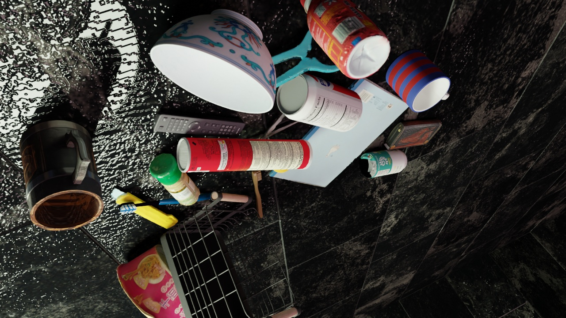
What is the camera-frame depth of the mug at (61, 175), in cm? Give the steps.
Edges: (61, 120), (61, 230)
Actual size across the line of sight ~ 12.8 cm
Size in the image = 230 - 120 = 110 px
Focal length ~ 410 px
Depth = focal length * actual size / size in the image = 410 * 12.8 / 110 = 47.7 cm
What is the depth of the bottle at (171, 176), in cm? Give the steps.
Edges: (154, 158), (196, 201)
Actual size across the line of sight ~ 9.5 cm
Size in the image = sqrt((196 - 154)**2 + (201 - 158)**2) = 60 px
Depth = focal length * actual size / size in the image = 410 * 9.5 / 60 = 64.9 cm
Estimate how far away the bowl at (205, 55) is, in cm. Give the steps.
Edges: (151, 59), (272, 59)
Actual size across the line of sight ~ 13.7 cm
Size in the image = 272 - 151 = 121 px
Depth = focal length * actual size / size in the image = 410 * 13.7 / 121 = 46.4 cm
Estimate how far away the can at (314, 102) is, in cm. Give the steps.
Edges: (277, 89), (360, 116)
Actual size across the line of sight ~ 13.4 cm
Size in the image = sqrt((360 - 277)**2 + (116 - 89)**2) = 87 px
Depth = focal length * actual size / size in the image = 410 * 13.4 / 87 = 63.1 cm
